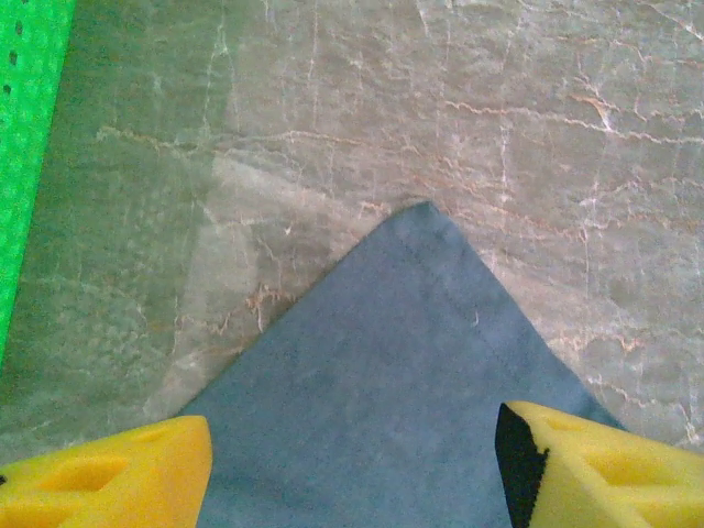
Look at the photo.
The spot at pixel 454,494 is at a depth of 0.177 m.
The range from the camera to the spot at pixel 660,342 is 0.185 m.
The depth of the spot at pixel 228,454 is 0.164 m.
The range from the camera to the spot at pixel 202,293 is 0.160 m.
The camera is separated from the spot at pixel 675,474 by 0.061 m.
